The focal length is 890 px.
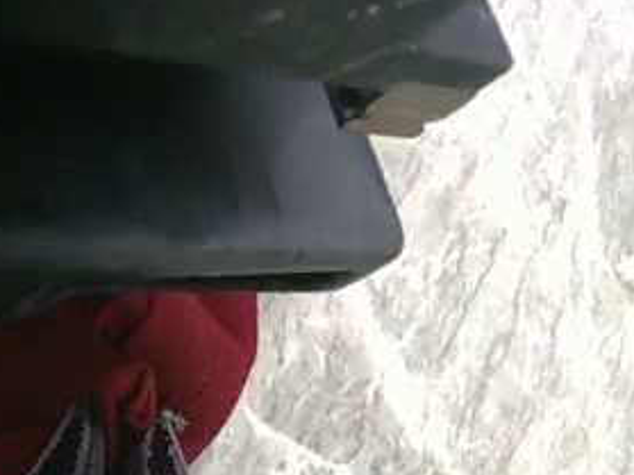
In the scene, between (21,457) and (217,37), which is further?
(21,457)

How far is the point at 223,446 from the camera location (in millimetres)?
193

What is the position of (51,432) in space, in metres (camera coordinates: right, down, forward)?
(-0.047, 0.034, 0.150)

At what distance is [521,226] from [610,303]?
0.037 metres

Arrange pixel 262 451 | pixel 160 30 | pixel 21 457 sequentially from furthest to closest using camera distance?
pixel 262 451
pixel 21 457
pixel 160 30

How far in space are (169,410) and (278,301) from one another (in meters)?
0.056

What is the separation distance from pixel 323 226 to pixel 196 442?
0.294 feet

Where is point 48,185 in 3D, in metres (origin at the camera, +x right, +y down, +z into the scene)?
(-0.018, -0.004, 0.059)

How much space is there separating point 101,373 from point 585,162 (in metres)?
0.154

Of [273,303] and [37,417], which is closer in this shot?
[37,417]

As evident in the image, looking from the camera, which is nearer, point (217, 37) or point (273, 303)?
point (217, 37)

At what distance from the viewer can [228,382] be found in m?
0.158

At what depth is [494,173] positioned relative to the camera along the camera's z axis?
239 millimetres

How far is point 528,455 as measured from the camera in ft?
0.784

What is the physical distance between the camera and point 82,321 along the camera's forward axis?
0.156 metres

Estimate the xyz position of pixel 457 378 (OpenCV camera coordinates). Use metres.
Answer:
(0.034, 0.036, 0.228)

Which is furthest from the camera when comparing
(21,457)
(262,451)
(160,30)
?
(262,451)

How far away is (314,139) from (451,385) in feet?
0.508

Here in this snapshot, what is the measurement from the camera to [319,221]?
3.12 inches

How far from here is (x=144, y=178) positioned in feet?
0.217

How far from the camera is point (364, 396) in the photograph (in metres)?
0.214

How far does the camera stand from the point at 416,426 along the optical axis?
0.725ft

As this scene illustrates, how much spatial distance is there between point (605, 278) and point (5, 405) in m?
0.171
